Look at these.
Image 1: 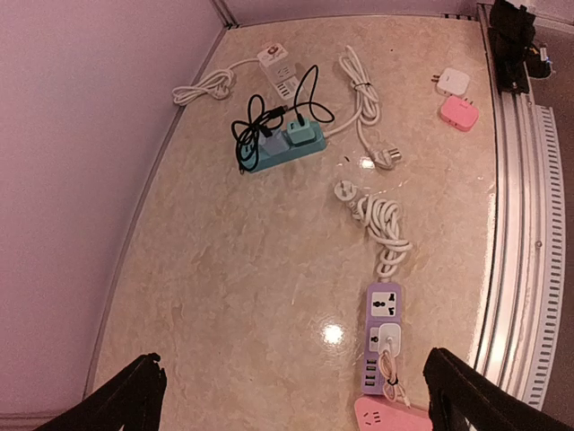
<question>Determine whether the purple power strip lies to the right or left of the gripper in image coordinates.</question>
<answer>right</answer>
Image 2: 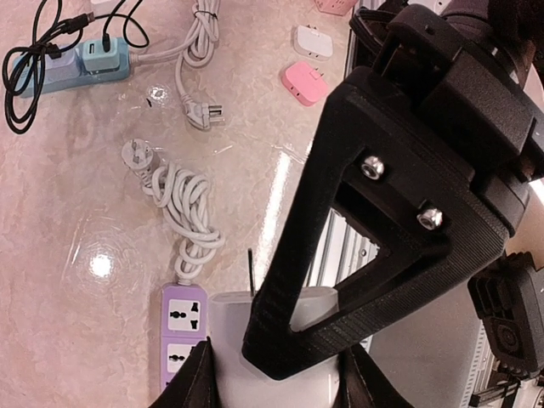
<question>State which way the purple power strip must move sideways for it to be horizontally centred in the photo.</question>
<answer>right</answer>
